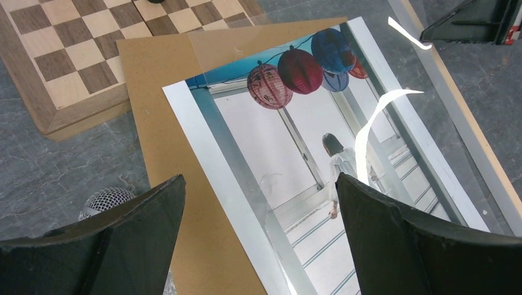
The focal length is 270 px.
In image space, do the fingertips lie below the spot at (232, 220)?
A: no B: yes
A: no
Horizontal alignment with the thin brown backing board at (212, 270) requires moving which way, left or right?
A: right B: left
B: left
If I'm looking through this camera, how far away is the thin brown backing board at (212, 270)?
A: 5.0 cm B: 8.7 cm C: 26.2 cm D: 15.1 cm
C: 26.2 cm
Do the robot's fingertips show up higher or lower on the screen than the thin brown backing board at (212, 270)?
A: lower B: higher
B: higher
